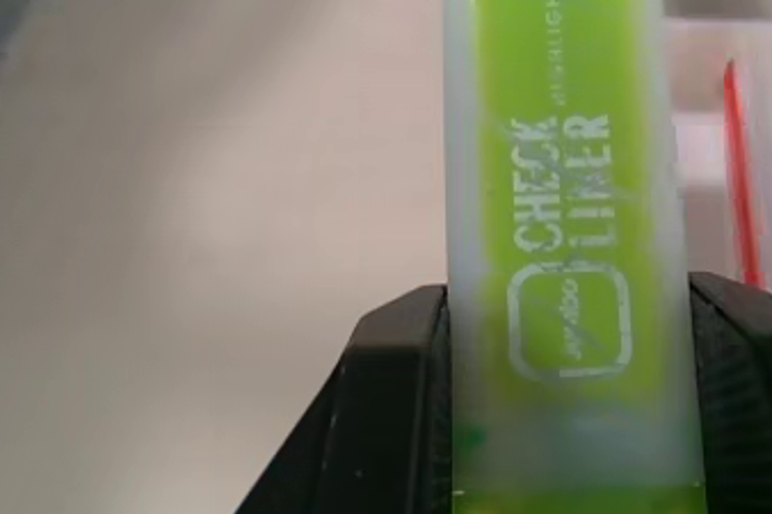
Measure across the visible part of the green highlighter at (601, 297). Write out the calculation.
True span ≈ 2.3 cm
Opposite edges: (455, 299), (686, 296)
Span in pixels = √((686 − 455)² + (299 − 296)²) = 231 px
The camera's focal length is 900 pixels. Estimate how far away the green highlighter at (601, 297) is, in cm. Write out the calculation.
Depth = focal length × true span / span in pixels = 900 × 2.3 / 231 = 9.0 cm
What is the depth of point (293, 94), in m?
0.18
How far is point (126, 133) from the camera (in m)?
0.18
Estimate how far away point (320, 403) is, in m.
0.07
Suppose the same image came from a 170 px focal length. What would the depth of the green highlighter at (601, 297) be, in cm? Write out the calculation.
Depth = focal length × true span / span in pixels = 170 × 2.3 / 231 = 1.7 cm
